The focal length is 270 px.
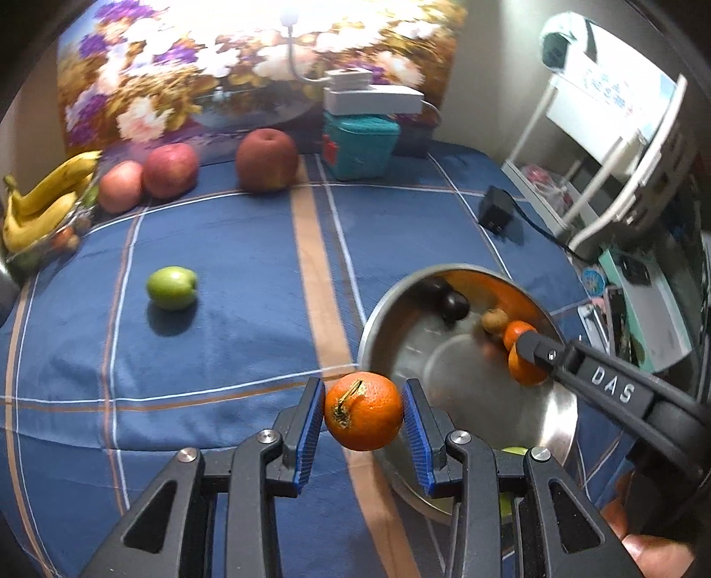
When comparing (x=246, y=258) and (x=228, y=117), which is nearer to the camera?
(x=246, y=258)

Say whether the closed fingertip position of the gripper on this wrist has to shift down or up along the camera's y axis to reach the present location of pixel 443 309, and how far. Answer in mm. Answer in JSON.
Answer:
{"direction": "up", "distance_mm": 38}

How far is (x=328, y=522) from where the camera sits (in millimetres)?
150

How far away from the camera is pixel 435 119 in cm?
33.4

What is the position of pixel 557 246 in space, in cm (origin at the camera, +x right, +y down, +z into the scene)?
(33.8, -11.3, 36.7)

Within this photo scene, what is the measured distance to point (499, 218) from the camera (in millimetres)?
309

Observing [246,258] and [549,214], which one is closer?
[246,258]

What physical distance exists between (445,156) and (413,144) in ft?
0.27

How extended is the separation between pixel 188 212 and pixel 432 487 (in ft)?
1.07

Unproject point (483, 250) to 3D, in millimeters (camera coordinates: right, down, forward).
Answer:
(154, -78, 308)

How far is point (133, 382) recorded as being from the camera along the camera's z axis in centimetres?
16.2

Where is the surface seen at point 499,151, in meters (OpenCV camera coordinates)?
(0.322, -0.373, 0.490)

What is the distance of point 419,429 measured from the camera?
0.08 meters

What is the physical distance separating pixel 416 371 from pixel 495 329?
0.297 feet

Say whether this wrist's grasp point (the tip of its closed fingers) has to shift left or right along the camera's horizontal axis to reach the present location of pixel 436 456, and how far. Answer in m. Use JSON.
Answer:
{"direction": "right", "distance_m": 0.022}

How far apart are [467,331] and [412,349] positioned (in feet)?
0.21

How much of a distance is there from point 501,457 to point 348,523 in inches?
5.58

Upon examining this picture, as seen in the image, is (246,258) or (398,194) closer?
(246,258)

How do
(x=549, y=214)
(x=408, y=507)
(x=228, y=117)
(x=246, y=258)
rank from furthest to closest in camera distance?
(x=549, y=214) → (x=228, y=117) → (x=246, y=258) → (x=408, y=507)

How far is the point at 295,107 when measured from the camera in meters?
0.28

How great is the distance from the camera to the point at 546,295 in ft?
0.98

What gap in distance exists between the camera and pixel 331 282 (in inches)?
9.41

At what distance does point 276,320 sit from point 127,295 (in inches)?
6.37

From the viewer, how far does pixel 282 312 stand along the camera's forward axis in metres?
0.22

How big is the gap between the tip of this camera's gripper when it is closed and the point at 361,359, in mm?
51

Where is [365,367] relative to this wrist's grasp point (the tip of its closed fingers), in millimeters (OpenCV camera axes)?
(4, 1, 47)

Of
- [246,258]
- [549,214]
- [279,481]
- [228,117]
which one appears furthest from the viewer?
[549,214]
